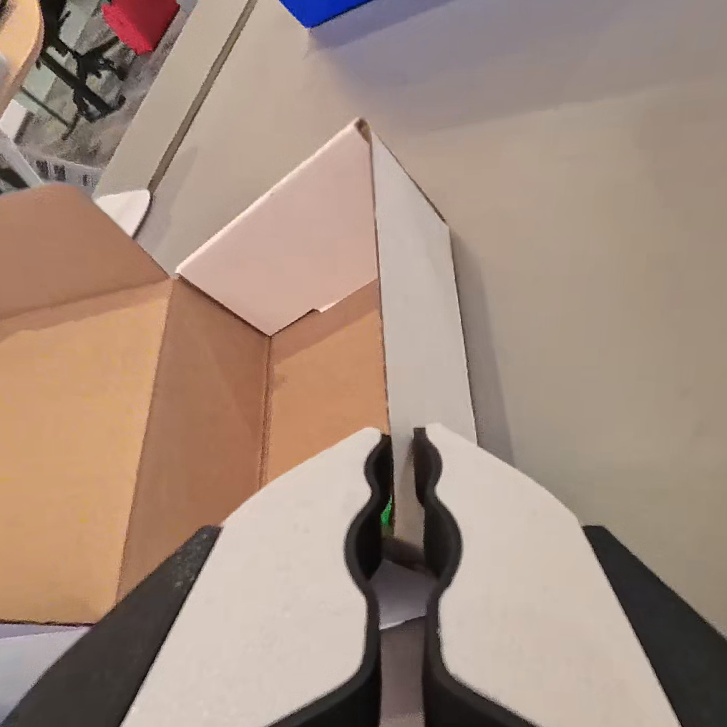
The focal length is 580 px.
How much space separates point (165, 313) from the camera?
24.0cm

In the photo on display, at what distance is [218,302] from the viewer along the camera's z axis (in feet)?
0.870

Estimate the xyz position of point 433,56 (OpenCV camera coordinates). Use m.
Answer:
(0.037, -0.148, 0.323)

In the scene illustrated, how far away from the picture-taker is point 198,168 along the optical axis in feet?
1.587

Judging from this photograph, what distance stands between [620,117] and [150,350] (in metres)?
0.188

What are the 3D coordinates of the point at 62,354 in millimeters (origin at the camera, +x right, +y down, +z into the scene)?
(-120, 0, 247)

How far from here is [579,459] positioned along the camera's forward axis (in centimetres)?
15.5

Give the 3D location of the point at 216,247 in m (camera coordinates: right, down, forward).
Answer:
(-0.056, -0.042, 0.245)

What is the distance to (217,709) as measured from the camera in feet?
0.201

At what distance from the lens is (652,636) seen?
0.219ft

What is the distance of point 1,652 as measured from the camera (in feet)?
1.071

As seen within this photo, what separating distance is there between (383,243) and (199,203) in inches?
12.07

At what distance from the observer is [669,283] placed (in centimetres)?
16.7

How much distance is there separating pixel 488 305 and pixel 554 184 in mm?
50

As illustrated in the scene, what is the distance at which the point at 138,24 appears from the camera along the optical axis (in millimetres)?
4186
